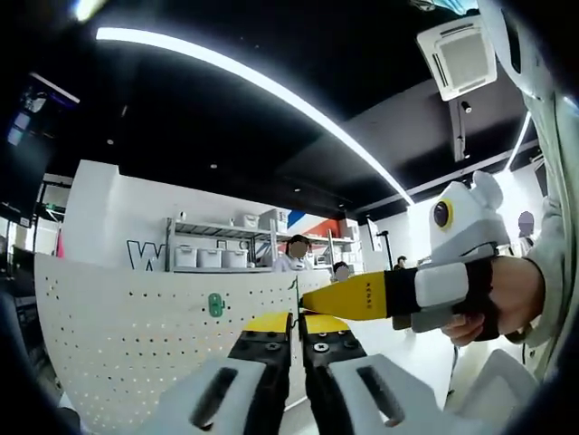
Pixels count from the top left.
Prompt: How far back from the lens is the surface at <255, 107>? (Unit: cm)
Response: From the lens, the surface at <255, 107> is about 198.5cm away.

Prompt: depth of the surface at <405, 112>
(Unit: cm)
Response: Seen from the camera, the surface at <405, 112> lies at a depth of 211.6cm.

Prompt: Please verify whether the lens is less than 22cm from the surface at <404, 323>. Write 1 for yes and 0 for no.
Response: 1

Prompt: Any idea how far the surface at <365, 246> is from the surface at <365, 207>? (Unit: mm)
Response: The estimated distance from the surface at <365, 207> to the surface at <365, 246> is 1131mm.

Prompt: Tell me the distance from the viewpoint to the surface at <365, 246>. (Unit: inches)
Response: From where the picture was taken, the surface at <365, 246> is about 208.0in away.

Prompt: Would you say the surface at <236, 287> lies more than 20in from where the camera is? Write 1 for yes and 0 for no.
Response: 0

